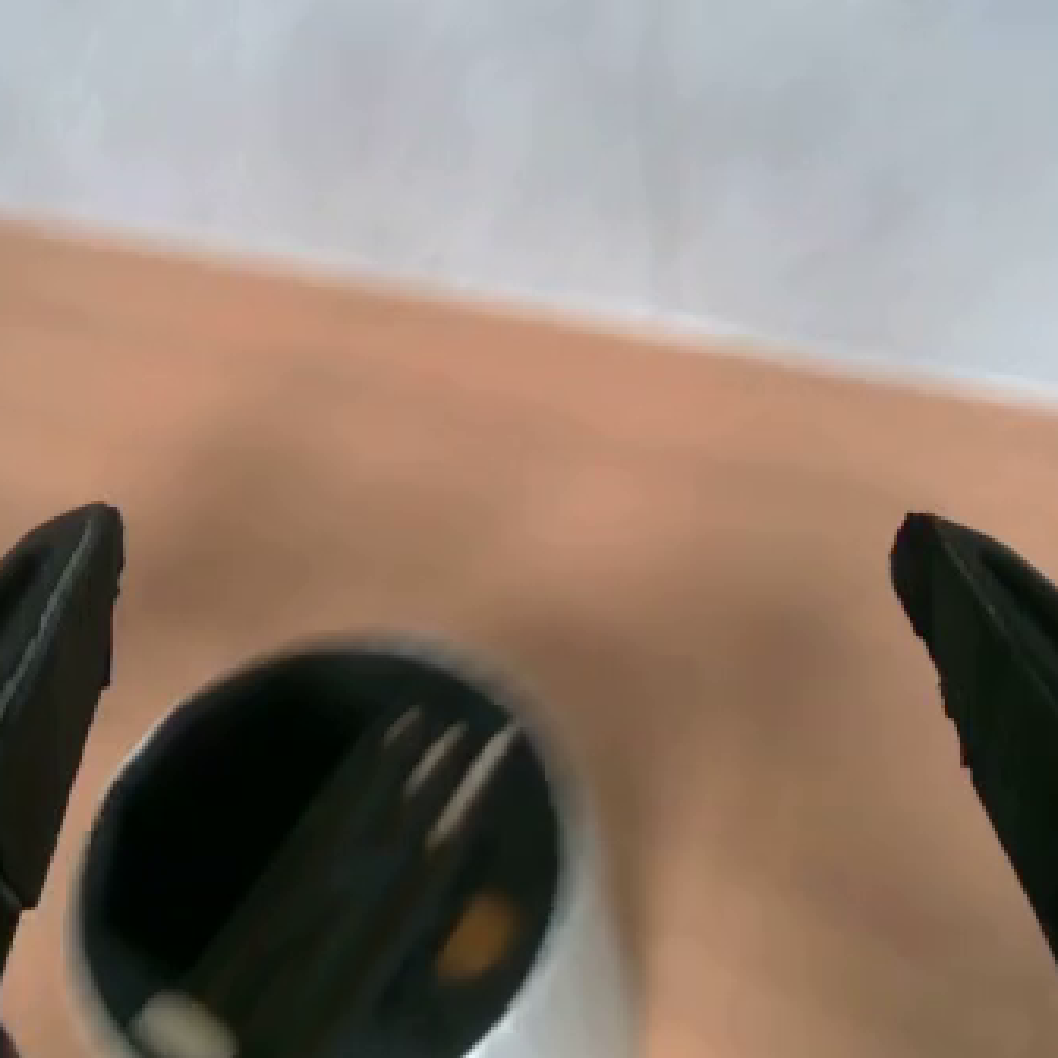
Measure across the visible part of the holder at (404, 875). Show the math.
True span ≈ 14.7 cm
Opposite edges: (83, 875), (602, 875)
Apparent span = 602 - 83 = 519 px
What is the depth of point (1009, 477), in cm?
57.5
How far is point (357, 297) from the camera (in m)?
0.823
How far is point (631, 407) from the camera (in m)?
0.689
